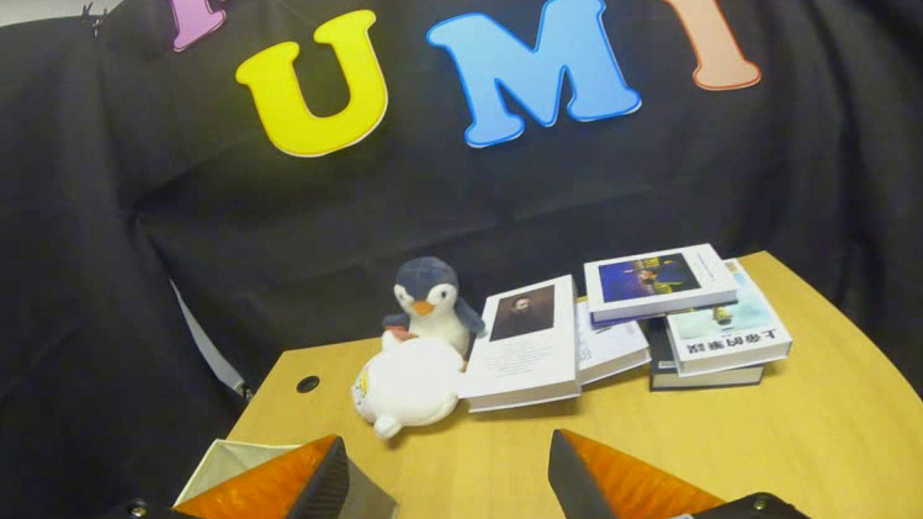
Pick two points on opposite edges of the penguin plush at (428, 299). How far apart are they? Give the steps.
Real span ~ 15.7 cm
Edge pixels: (393, 286), (481, 319)
Apparent span = sqrt((481 - 393)**2 + (319 - 286)**2) = 94 px
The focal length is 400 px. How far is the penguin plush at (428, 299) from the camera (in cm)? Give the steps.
Distance from the camera = focal length * real span / apparent span = 400 * 15.7 / 94 = 66.8 cm
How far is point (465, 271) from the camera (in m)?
0.877
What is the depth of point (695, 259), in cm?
60.4
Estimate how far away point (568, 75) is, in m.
0.641
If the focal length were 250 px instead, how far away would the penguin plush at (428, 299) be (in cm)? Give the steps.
Distance from the camera = focal length * real span / apparent span = 250 * 15.7 / 94 = 41.8 cm
